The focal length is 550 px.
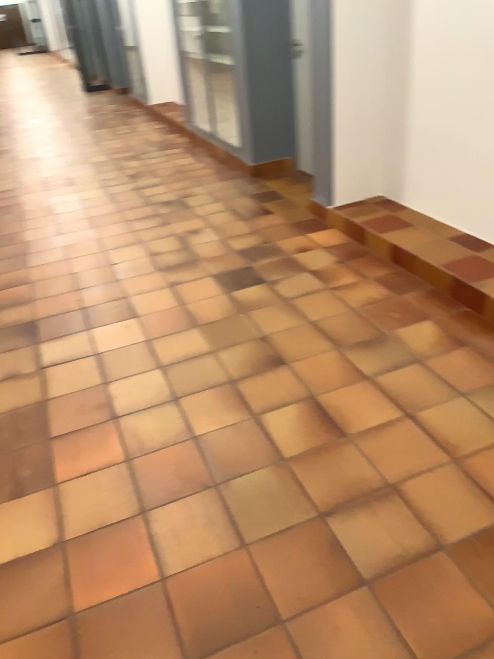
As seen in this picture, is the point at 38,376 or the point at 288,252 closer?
the point at 38,376

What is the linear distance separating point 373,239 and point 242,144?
6.46ft

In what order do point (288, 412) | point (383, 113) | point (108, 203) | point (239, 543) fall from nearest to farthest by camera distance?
point (239, 543), point (288, 412), point (383, 113), point (108, 203)

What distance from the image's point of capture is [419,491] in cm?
171

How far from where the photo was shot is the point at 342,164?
139 inches

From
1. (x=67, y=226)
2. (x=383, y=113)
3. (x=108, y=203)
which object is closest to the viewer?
(x=383, y=113)

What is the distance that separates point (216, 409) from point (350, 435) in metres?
0.53

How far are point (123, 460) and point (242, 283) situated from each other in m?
1.39

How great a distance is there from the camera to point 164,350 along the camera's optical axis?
8.36 ft

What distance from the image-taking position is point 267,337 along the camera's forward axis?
8.41 feet

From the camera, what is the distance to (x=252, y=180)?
472 centimetres

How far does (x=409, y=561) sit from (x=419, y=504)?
206 mm

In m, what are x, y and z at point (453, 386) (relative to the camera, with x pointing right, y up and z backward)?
(0.80, -0.25, -2.12)

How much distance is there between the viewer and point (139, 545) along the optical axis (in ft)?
5.35

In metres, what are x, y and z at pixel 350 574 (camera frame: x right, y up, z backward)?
(0.28, -0.68, -1.49)

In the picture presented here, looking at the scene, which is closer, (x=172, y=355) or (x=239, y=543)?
(x=239, y=543)

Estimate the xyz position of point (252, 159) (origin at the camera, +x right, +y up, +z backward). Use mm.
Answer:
(55, 1431, -4824)

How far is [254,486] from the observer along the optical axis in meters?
1.79

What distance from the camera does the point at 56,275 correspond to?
3.40 m

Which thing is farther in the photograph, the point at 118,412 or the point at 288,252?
the point at 288,252

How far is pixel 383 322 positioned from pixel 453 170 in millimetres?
1094

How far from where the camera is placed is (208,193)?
4.54 meters

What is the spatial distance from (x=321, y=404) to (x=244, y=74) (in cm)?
329
